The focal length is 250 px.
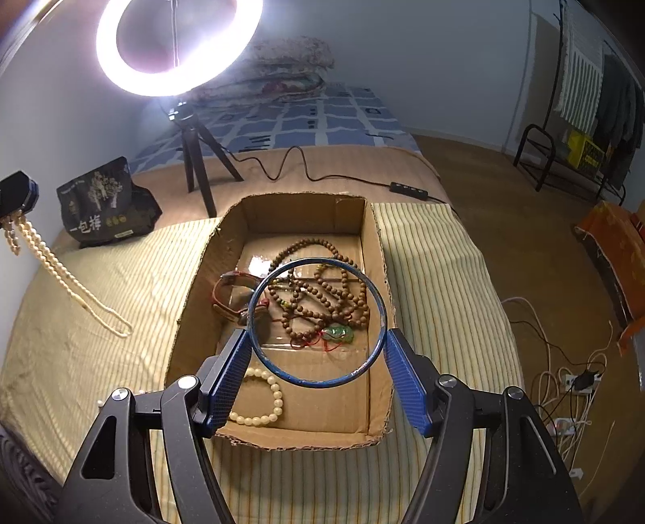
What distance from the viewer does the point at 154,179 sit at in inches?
20.20

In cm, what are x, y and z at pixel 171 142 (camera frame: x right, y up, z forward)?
(-54.7, 46.9, 72.6)

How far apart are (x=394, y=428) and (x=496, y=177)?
4.950ft

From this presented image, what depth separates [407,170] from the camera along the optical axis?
459mm

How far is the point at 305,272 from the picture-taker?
286 millimetres

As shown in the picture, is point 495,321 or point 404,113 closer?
point 495,321

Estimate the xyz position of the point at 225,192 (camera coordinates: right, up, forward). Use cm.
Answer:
(-17.3, 14.2, 43.0)

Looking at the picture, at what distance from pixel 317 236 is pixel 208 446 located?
0.279 metres

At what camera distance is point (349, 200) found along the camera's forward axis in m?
0.287

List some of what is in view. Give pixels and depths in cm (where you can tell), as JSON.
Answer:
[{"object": "black snack bag", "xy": [105, 201]}, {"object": "small tripod", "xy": [198, 161], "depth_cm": 34.3}, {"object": "cream bead bracelet", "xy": [264, 403]}, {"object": "thin blue bangle", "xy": [258, 290]}, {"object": "shallow cardboard box", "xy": [374, 241], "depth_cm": 25.2}]

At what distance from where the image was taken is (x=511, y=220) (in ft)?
2.840

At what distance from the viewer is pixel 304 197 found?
0.965ft

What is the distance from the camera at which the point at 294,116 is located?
76.4cm

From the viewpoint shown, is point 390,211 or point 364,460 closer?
point 364,460

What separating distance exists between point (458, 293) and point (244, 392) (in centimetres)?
26.1

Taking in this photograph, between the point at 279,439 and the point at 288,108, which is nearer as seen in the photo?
the point at 279,439

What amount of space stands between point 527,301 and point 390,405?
80.3 centimetres

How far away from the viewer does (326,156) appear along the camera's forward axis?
49.5 centimetres
